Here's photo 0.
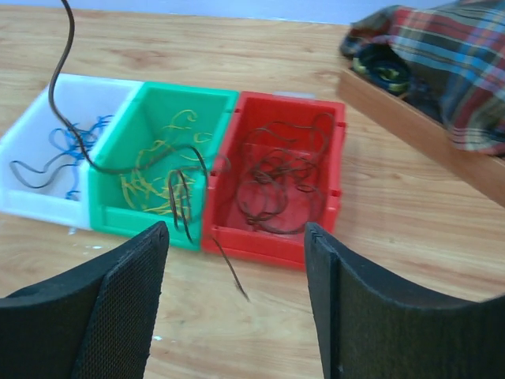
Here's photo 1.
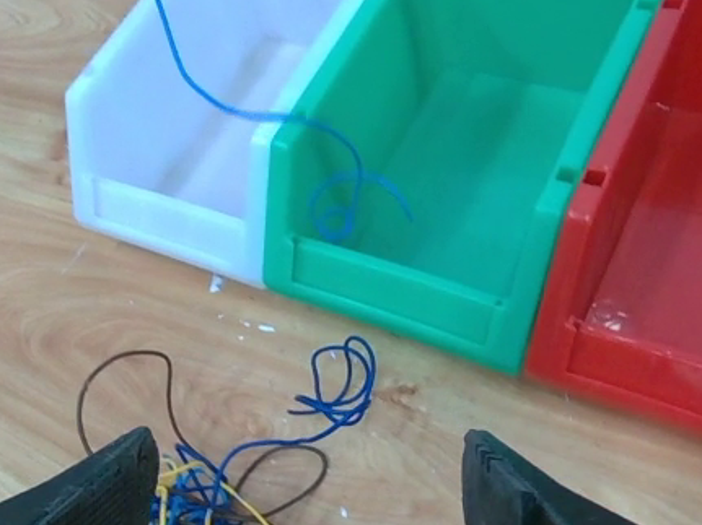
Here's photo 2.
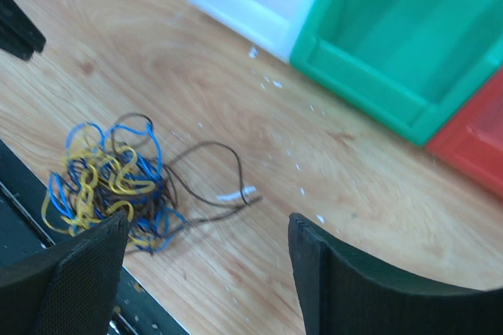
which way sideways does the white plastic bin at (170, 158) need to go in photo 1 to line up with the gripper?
Right

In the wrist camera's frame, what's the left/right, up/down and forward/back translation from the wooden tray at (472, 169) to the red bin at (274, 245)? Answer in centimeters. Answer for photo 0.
22.7 centimeters to the left / 7.4 centimeters down / 6.2 centimeters back

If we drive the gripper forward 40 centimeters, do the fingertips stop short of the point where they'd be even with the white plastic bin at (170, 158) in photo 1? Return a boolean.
False

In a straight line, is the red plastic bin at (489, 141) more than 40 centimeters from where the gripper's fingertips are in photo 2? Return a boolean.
False

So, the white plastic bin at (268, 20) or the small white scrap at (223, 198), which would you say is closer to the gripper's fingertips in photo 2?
The small white scrap

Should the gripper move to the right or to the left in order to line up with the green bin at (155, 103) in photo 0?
Left

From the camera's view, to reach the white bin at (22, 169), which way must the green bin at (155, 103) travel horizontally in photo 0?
Left

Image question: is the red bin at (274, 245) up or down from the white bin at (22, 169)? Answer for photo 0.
Down

